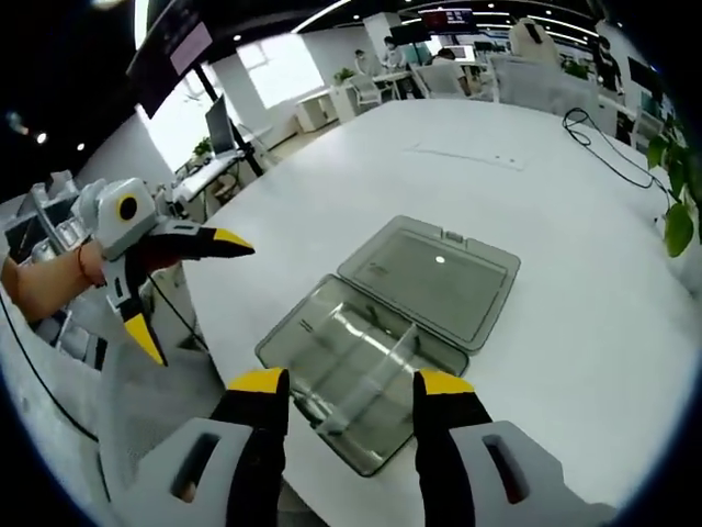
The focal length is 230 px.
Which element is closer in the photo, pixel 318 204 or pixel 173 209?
pixel 318 204

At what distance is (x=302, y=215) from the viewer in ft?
1.401

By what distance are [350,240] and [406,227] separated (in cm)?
9.1

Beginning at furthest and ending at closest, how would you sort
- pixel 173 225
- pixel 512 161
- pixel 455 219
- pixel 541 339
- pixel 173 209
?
pixel 173 209 > pixel 512 161 > pixel 455 219 > pixel 173 225 > pixel 541 339

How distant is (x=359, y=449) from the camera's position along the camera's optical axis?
154 millimetres

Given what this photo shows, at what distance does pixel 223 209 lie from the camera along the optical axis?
0.652 metres

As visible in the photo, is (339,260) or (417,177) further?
(417,177)

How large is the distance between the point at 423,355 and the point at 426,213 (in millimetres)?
206

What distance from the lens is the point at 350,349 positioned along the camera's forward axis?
223 mm

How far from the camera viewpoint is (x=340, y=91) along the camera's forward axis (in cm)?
287.5

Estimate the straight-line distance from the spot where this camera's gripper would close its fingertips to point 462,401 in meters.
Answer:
0.067

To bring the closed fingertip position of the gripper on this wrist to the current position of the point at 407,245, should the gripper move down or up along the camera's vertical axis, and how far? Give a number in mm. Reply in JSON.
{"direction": "up", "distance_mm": 88}

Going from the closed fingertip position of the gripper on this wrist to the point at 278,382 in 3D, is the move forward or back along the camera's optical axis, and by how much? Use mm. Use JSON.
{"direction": "back", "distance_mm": 40}

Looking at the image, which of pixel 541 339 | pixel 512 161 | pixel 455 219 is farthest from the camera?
pixel 512 161

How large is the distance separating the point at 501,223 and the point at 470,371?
7.84 inches

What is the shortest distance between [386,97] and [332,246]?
11.453 ft

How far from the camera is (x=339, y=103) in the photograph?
10.188 ft

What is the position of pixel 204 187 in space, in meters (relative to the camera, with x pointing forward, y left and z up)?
(0.629, 0.491, 0.272)

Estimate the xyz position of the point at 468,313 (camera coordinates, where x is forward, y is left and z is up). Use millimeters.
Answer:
(180, -101, -39)

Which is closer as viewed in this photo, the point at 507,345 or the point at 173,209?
the point at 507,345

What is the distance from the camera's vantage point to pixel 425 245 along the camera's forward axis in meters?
0.249

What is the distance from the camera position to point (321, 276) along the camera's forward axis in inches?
12.02

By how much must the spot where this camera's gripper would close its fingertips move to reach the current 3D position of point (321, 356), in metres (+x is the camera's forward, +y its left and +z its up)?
(0.102, 0.035, -0.029)

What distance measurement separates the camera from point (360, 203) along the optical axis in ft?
1.273

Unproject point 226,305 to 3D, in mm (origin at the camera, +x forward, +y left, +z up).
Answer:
(334, 202, -60)

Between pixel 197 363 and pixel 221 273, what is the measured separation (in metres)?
0.196

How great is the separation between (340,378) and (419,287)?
116 millimetres
